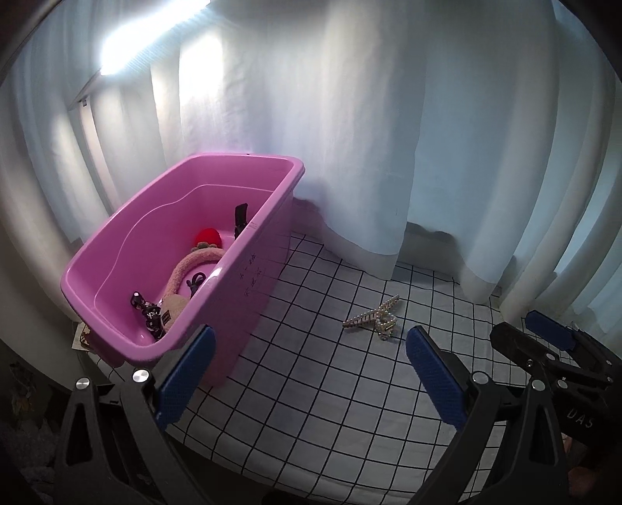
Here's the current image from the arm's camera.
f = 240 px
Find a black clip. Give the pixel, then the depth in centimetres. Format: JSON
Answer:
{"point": [240, 220], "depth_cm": 43.2}
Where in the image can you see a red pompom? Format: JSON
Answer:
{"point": [208, 237]}
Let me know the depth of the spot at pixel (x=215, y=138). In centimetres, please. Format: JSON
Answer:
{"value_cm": 37.2}
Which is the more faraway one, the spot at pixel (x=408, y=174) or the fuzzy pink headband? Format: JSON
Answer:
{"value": "fuzzy pink headband"}
